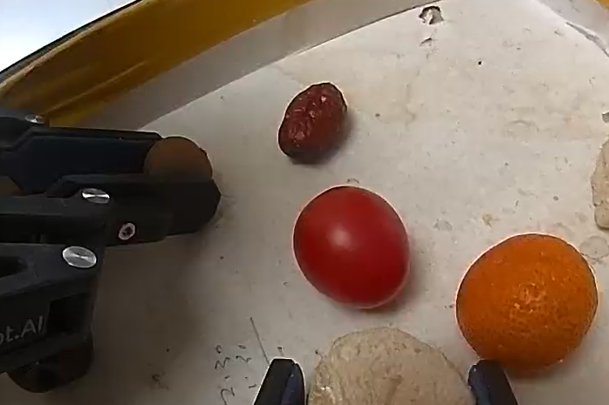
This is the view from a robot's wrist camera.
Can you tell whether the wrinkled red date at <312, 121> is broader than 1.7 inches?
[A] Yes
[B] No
B
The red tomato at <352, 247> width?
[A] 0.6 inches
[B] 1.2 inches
B
